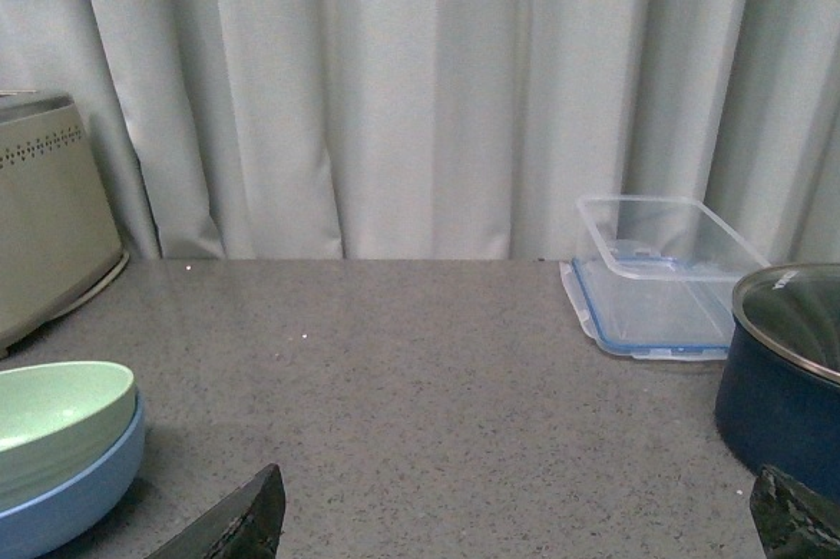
> Left or right: where is the blue bowl @ (x=46, y=522) relative to the jaws?
left
> Along the gripper's pointing direction, would the green bowl @ (x=59, y=440) lie beyond a 90 mm advance?
yes
> The green bowl @ (x=59, y=440) left of the gripper?
yes
> Tell me the distance between the camera and the blue bowl @ (x=46, y=522). Measure in mm.
273
